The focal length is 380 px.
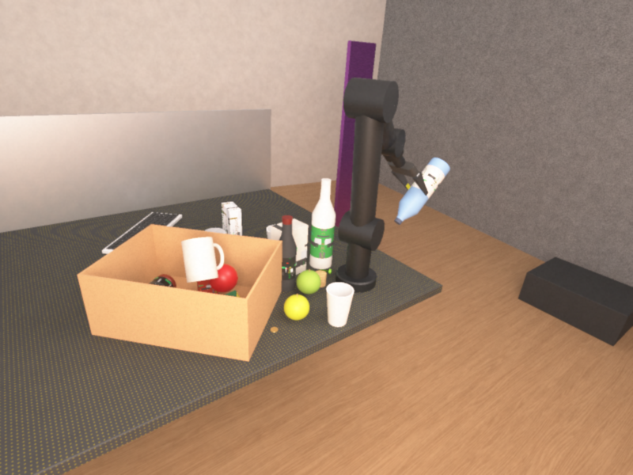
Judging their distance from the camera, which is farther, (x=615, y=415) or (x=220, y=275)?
(x=615, y=415)

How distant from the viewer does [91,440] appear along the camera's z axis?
678 millimetres

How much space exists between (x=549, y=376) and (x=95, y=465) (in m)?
2.078

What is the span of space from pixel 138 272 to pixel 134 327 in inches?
9.04

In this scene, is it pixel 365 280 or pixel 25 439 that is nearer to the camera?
pixel 25 439

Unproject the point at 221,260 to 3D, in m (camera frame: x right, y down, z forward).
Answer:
(-0.258, 0.062, 1.031)

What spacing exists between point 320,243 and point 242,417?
893 mm

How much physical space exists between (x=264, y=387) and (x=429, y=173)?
3.958ft

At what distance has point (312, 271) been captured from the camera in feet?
3.697

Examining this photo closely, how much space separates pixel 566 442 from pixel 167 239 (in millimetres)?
1785

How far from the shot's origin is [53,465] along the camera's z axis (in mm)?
635

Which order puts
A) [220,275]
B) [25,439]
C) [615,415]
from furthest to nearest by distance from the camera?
[615,415] > [220,275] > [25,439]

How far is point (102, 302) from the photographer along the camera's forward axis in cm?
87.6

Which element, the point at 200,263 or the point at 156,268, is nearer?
the point at 200,263

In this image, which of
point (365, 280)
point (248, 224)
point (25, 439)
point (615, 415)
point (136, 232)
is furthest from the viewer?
point (615, 415)

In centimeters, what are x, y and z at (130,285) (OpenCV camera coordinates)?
(-41.3, 10.6, 84.0)

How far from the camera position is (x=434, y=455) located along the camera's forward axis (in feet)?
4.920

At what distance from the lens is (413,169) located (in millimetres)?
1402

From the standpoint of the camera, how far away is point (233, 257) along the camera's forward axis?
1.116m

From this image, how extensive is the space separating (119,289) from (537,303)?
2.501 metres

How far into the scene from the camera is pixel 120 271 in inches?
39.29

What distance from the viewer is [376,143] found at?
38.30 inches

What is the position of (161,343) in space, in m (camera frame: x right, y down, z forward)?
(-0.370, 0.251, 0.899)
